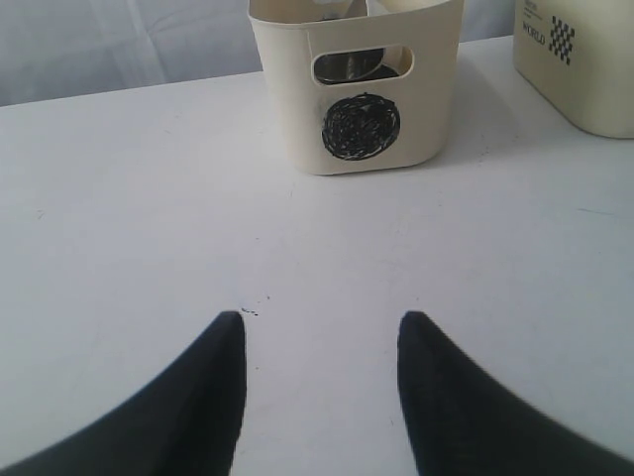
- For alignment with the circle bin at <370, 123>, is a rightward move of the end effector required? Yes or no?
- Yes.
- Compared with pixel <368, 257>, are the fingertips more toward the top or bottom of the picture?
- Bottom.
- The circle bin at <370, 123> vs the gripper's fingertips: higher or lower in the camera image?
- Higher.
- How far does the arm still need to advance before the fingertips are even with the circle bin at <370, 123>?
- 28.6 centimeters.
